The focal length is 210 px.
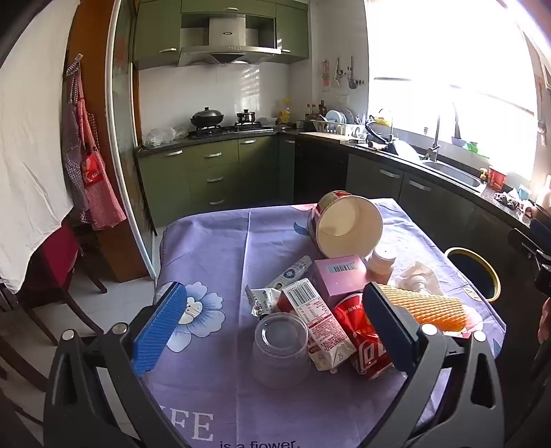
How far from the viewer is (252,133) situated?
175.2 cm

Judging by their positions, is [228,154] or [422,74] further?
[228,154]

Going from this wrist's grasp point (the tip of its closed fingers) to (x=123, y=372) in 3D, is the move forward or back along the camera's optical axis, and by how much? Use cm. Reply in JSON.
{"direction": "back", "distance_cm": 8.9}

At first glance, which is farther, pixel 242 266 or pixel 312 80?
pixel 312 80

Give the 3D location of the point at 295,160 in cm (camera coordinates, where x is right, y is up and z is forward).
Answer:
(18.8, 55.1, 172.7)

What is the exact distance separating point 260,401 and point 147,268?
134.1 cm

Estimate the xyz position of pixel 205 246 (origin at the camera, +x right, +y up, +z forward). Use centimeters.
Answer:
(-14.9, -4.6, 44.5)

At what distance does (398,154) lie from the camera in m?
1.00

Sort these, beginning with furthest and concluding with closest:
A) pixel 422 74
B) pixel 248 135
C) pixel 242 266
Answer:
pixel 248 135 → pixel 422 74 → pixel 242 266

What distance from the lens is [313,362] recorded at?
22.2cm

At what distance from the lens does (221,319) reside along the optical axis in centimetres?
29.2

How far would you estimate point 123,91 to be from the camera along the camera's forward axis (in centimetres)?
103.1

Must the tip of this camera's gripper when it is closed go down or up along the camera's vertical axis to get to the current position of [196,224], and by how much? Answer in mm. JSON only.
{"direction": "up", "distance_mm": 37}

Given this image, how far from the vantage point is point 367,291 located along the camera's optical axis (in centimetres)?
10.3

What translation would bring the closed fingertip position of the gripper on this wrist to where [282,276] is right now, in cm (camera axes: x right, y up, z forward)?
(1.5, -4.9, 21.0)

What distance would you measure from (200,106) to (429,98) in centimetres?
208.8

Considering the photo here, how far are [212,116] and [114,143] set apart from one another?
1.07m

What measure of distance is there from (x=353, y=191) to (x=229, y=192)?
3.705 feet

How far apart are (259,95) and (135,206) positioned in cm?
175.0

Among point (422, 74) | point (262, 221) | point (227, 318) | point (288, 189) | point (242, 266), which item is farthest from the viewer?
point (288, 189)

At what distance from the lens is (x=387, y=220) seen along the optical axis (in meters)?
0.53

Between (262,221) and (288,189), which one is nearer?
(262,221)

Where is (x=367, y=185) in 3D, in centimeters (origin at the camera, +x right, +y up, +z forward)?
(54.4, 23.0, 112.5)

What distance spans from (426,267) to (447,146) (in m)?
1.28

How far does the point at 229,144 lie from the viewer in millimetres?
1706

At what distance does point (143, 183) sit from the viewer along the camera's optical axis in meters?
1.50

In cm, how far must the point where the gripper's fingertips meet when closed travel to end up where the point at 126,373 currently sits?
10.1
